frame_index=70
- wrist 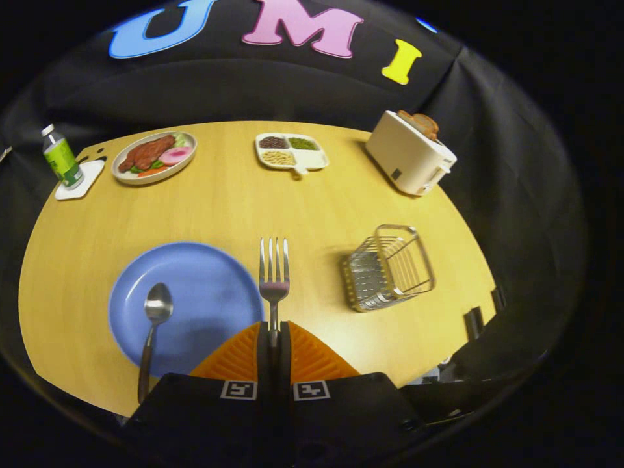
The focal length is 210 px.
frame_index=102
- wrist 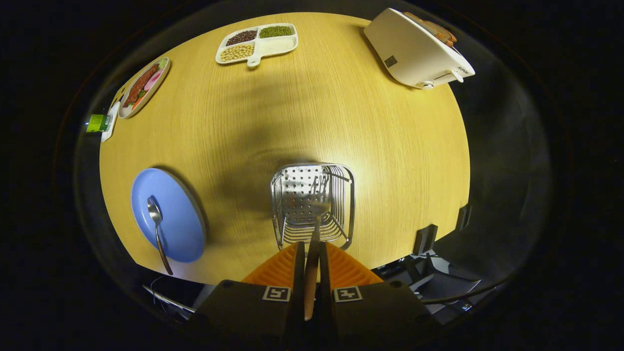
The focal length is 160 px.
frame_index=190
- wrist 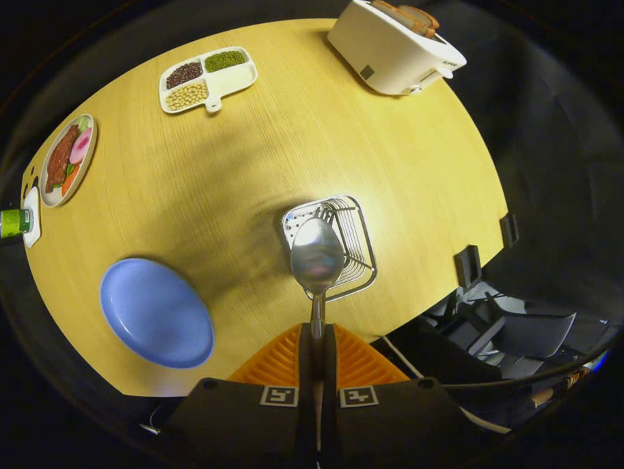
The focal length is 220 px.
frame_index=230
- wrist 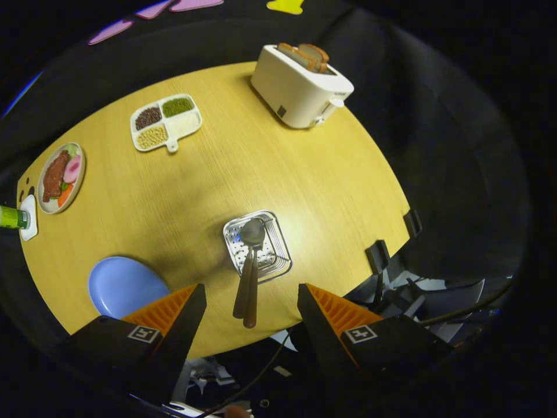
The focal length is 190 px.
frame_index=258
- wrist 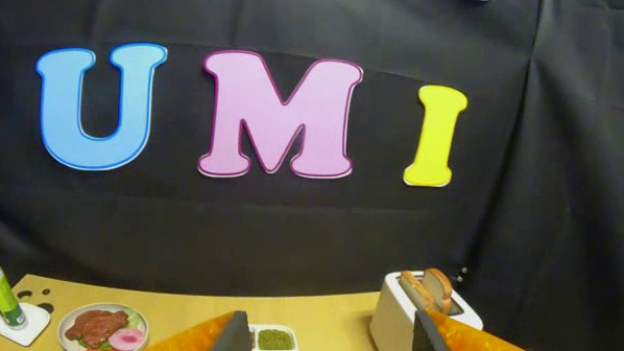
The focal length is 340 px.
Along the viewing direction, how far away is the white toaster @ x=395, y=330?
Roughly 48.7 centimetres.
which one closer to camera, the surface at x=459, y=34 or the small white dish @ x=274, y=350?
That's the small white dish @ x=274, y=350.
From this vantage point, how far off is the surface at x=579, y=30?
Estimated at 76.0 centimetres.
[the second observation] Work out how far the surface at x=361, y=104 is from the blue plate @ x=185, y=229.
Around 40.3 centimetres.
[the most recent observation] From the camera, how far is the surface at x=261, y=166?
I'd estimate 75.3 centimetres.
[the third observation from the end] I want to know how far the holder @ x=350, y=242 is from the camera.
I'd say 29.7 centimetres.
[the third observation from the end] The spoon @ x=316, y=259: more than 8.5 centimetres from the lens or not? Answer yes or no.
yes
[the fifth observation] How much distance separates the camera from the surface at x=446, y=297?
It's 46.9 centimetres away.
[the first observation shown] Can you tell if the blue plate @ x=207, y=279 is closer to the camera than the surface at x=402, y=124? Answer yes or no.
yes
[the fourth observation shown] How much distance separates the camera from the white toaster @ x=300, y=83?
It's 24.9 centimetres away.
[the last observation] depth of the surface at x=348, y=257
86.5 centimetres.
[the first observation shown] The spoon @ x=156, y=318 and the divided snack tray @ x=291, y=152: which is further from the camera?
It's the divided snack tray.
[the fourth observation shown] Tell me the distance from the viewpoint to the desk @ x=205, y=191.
I'd estimate 32.5 centimetres.
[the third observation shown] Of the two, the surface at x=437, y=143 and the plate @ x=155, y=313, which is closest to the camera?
The plate @ x=155, y=313 sits closer.
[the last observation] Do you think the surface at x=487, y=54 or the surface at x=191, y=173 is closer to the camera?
The closer one is the surface at x=191, y=173.
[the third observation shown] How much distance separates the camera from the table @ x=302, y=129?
Around 28.4 centimetres.
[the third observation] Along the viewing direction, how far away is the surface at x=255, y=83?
Somewhere near 26.2 centimetres.
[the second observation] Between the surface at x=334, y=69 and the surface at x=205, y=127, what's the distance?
Looks like 24.3 centimetres.
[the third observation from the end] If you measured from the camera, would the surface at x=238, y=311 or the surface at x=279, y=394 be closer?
The surface at x=279, y=394, by the look of it.
